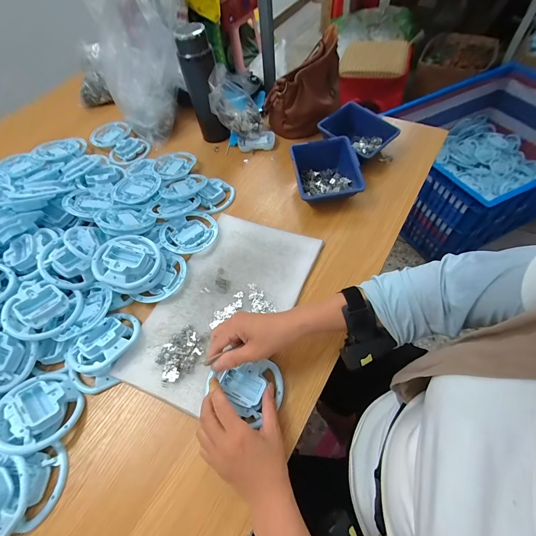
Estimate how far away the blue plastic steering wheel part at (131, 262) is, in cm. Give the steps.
Opposite edges: (91, 264), (162, 264)
True size ~ 11.9 cm
Size in pixels = 162 - 91 = 71 px
Focal length ~ 280 px
Distance from the camera = focal length * true size / size in pixels = 280 * 11.9 / 71 = 46.9 cm
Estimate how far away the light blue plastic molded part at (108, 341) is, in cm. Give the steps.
Opposite edges: (130, 315), (77, 372)
True size ~ 11.8 cm
Size in pixels = sqrt((130 - 77)**2 + (372 - 315)**2) = 78 px
Distance from the camera = focal length * true size / size in pixels = 280 * 11.8 / 78 = 42.4 cm
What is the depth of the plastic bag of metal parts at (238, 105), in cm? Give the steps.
Opposite edges: (216, 63), (252, 136)
True size ~ 19.1 cm
Size in pixels = sqrt((252 - 216)**2 + (136 - 63)**2) = 81 px
Distance from the camera = focal length * true size / size in pixels = 280 * 19.1 / 81 = 66.0 cm
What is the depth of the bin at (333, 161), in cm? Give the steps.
Opposite edges: (296, 177), (359, 163)
True size ~ 13.0 cm
Size in pixels = sqrt((359 - 296)**2 + (177 - 163)**2) = 65 px
Distance from the camera = focal length * true size / size in pixels = 280 * 13.0 / 65 = 56.0 cm
